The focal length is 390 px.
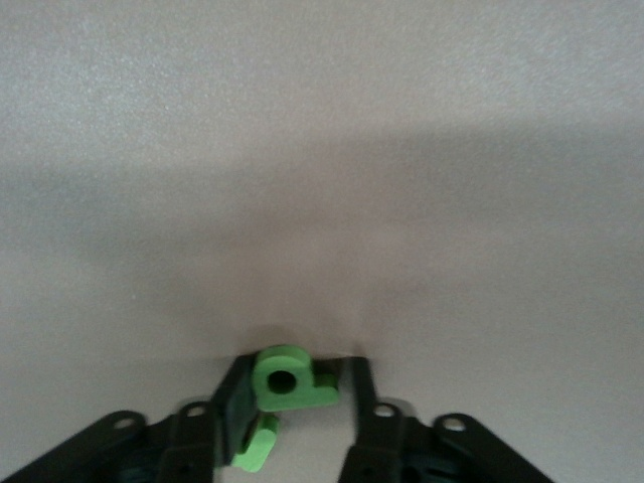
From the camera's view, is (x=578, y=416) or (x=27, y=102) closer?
(x=27, y=102)

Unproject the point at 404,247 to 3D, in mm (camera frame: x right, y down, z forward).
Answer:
(28, 0, 141)

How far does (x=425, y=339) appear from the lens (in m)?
0.151

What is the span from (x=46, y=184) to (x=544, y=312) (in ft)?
0.617

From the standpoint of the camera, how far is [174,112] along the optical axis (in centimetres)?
12.9

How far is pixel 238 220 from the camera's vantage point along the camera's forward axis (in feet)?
0.456

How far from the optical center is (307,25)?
4.79 inches

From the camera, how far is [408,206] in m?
0.137

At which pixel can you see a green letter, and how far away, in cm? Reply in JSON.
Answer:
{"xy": [287, 377], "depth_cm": 15.4}

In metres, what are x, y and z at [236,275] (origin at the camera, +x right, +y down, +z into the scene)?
(-0.033, 0.011, 0.145)

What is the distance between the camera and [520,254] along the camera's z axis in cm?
14.1

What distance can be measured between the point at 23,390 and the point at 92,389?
2.8 centimetres

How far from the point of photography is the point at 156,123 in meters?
0.130

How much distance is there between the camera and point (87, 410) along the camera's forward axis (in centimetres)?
16.2

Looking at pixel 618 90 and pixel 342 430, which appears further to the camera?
pixel 342 430

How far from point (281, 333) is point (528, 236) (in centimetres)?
9.8

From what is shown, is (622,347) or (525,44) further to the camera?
(622,347)

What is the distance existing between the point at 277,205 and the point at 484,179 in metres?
0.072
